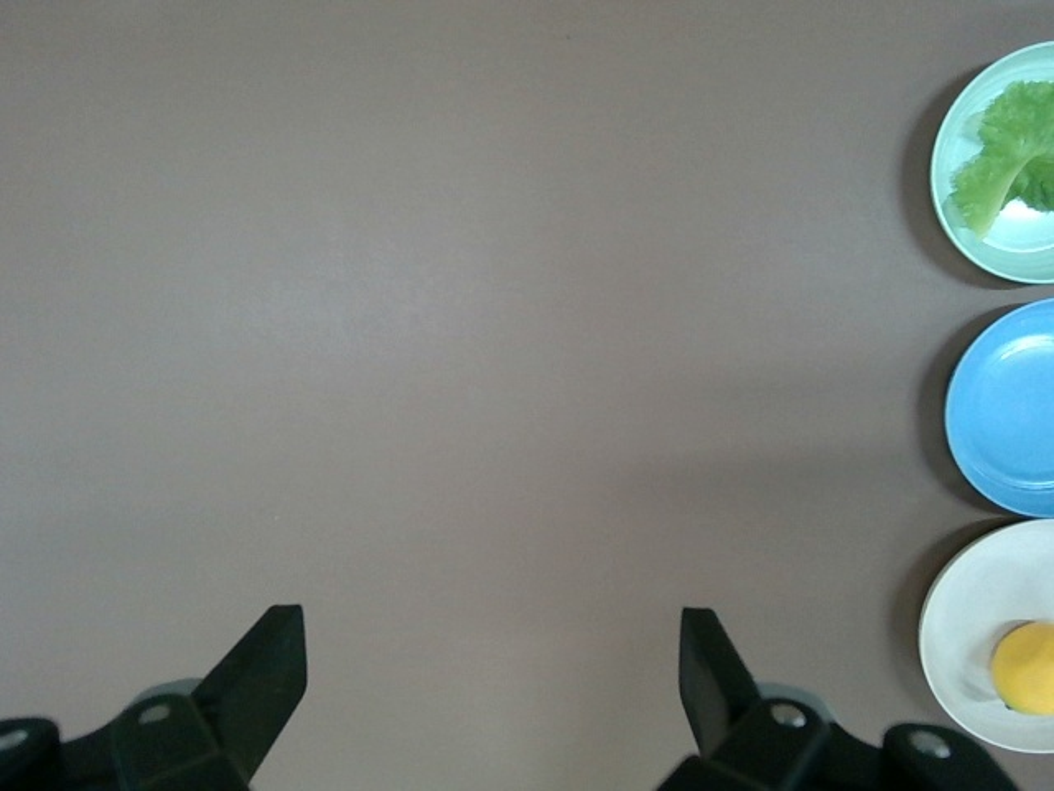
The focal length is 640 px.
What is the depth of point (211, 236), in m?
0.60
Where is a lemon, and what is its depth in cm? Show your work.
Pixel: (1023, 666)
Endpoints: (1021, 625), (1021, 712)
Apparent span = 712 - 625 = 87 px
Physical span ≈ 7.7 cm
Depth = focal length × physical span / apparent span = 640 × 7.7 / 87 = 56.6 cm
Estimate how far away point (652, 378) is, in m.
0.59
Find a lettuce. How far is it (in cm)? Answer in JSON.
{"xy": [1015, 149], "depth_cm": 54.5}
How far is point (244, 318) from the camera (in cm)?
60.8
